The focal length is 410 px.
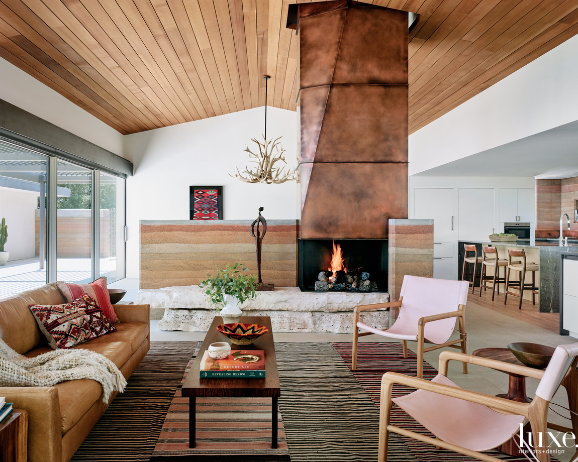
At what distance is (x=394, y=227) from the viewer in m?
4.33

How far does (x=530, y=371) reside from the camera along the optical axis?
5.68 ft

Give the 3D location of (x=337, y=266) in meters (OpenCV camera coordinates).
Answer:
(0.57, 0.41, 4.73)

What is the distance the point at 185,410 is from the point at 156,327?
2.19 m

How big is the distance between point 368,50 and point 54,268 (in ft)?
15.2

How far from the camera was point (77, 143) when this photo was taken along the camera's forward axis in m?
5.66

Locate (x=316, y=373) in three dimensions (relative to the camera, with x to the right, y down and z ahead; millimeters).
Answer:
(209, 1090, 3095)

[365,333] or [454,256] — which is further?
[454,256]

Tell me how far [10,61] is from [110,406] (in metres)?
3.67

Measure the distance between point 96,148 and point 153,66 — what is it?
6.62 feet

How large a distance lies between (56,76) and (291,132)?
425 centimetres

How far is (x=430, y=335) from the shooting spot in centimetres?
306

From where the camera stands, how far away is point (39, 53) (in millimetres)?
4102

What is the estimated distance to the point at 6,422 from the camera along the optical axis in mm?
1458

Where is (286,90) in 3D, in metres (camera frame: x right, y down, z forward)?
(-0.05, -2.39, 6.85)

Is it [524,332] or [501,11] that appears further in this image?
[524,332]

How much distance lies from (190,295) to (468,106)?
4.62 meters

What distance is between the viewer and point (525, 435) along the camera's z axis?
6.78ft

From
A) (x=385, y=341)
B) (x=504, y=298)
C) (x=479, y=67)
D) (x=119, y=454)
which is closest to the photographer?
(x=119, y=454)

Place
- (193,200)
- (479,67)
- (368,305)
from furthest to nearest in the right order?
(193,200)
(479,67)
(368,305)

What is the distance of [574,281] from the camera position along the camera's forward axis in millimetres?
4083

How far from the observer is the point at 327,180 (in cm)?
440

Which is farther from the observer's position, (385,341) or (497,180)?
(497,180)
